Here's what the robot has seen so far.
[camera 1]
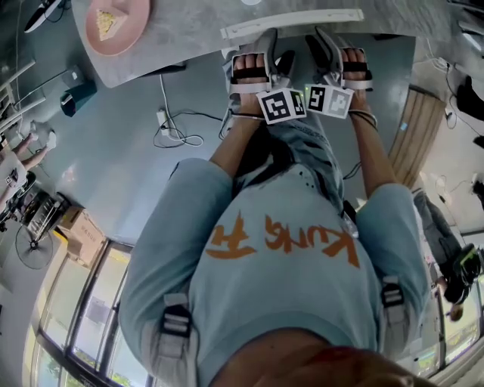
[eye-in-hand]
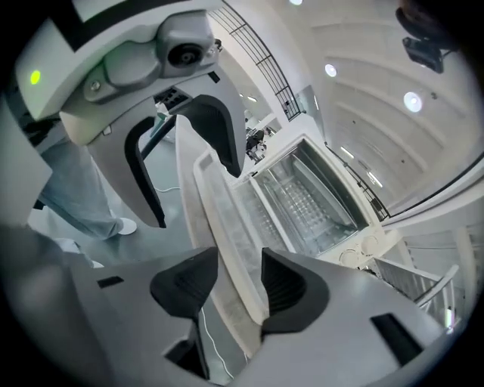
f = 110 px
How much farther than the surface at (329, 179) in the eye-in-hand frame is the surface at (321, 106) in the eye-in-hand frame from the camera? Around 161.5 inches deeper.
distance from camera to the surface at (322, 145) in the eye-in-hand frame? That's 11.0 inches.
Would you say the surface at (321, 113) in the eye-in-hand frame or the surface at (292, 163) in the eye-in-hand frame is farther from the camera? My answer is the surface at (321, 113) in the eye-in-hand frame.
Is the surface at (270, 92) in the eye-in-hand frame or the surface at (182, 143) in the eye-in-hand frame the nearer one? The surface at (182, 143) in the eye-in-hand frame, it seems.
